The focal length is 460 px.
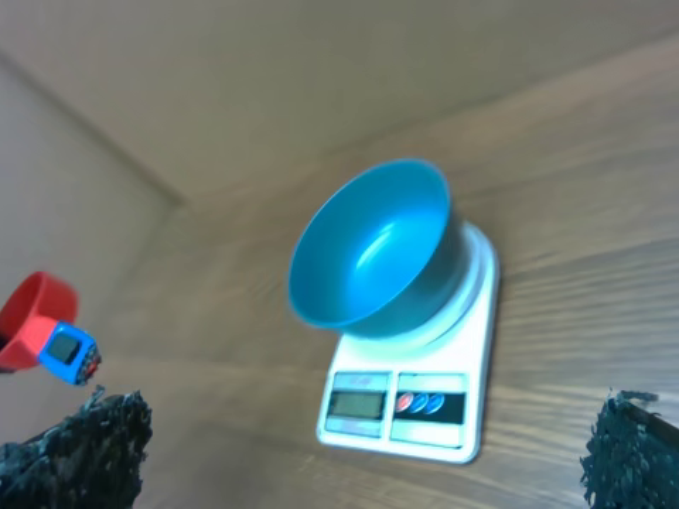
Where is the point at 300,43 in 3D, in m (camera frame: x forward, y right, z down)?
(0.604, -0.050, -0.277)

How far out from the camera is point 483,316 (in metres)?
0.367

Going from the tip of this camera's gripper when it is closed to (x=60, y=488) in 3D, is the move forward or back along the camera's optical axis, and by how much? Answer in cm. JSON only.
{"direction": "back", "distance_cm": 2.2}

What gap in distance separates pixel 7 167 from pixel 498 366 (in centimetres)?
95.9

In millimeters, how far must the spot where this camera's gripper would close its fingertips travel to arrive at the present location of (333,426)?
337

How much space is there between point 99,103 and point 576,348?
0.899 metres

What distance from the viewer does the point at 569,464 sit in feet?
0.934

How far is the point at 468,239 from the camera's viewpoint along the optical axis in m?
0.395

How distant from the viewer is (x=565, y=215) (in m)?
0.397

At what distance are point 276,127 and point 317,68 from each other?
15.9 centimetres

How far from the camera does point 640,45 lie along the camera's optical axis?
1.488 ft

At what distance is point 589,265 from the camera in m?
0.354

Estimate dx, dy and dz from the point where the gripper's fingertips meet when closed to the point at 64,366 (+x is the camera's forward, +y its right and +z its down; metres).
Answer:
(0.144, -0.143, 0.022)

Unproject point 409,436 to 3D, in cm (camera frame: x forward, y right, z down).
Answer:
(35.5, 5.5, 14.2)

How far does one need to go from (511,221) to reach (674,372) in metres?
0.198

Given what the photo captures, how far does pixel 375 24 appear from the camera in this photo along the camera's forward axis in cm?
54.3

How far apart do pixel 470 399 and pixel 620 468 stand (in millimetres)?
266

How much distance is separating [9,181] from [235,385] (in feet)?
2.181

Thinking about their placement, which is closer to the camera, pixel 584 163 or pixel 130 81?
pixel 584 163

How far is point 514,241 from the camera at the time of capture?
41.7 centimetres

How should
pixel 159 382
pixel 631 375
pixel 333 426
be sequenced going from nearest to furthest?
pixel 631 375 < pixel 333 426 < pixel 159 382

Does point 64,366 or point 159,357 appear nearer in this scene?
point 64,366

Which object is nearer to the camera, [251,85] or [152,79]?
[251,85]

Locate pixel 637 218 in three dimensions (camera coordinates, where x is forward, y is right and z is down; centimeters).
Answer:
(34.9, 23.9, -2.9)

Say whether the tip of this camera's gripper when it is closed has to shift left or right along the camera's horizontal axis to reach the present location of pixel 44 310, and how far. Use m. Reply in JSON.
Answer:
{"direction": "left", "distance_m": 0.185}

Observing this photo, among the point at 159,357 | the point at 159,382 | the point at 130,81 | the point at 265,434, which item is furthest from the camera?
the point at 130,81

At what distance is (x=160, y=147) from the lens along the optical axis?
93.6 centimetres
